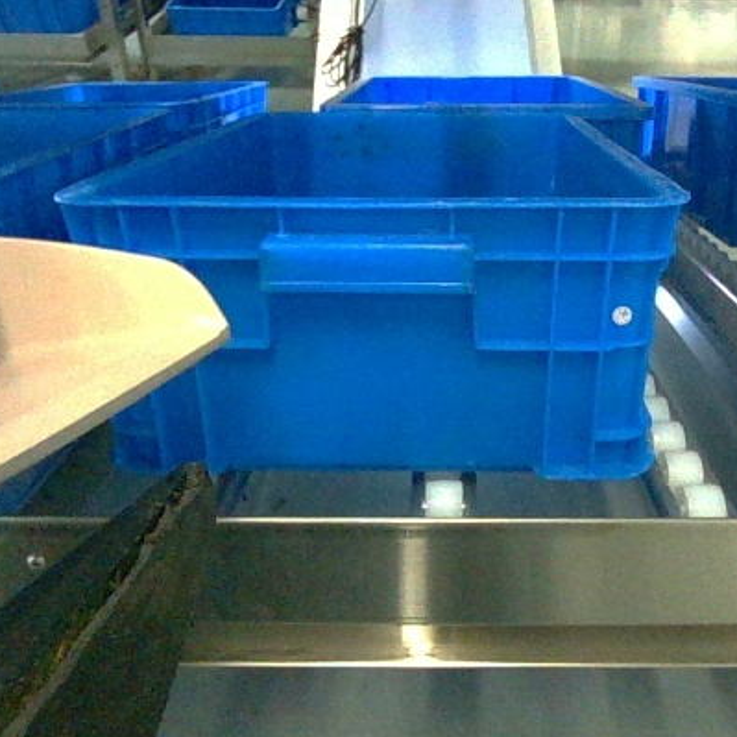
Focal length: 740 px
The true length of the handle @ x=298, y=263, not its pixel size, is 10.2 cm.
The real width of the handle @ x=298, y=263 is roughly 2.8 cm.
The photo places the handle @ x=298, y=263 at a depth of 36.0 cm.
